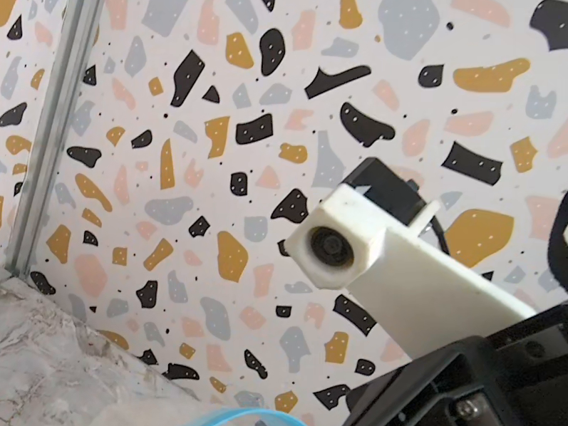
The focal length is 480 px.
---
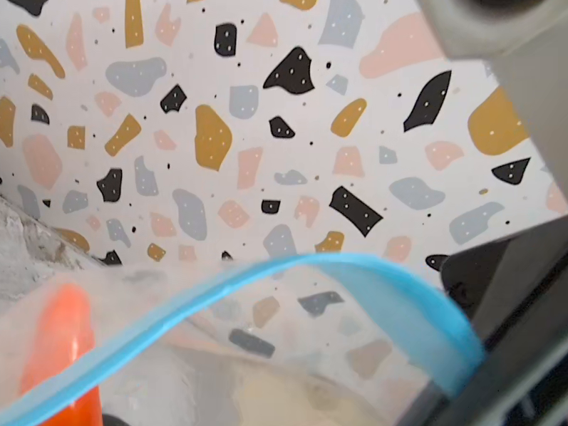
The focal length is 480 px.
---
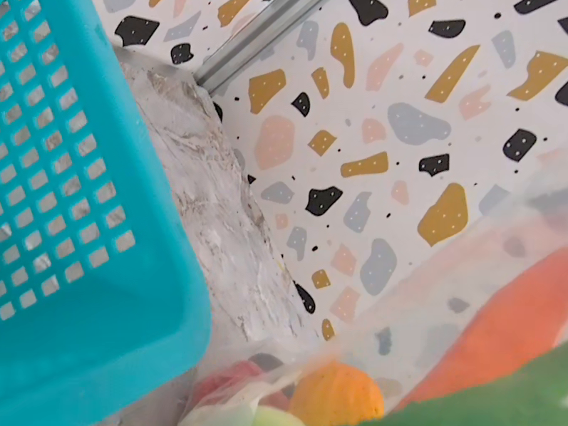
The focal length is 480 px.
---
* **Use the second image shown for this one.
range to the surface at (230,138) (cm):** 52.3
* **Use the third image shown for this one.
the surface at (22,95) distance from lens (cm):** 19.8
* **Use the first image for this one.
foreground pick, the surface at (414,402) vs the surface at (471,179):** surface at (414,402)
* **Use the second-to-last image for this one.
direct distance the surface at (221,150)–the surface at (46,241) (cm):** 20.8
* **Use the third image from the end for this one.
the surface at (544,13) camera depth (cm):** 57.5
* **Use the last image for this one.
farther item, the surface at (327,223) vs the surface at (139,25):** surface at (327,223)
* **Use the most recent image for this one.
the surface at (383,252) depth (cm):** 63.8
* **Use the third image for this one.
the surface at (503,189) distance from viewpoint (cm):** 61.0
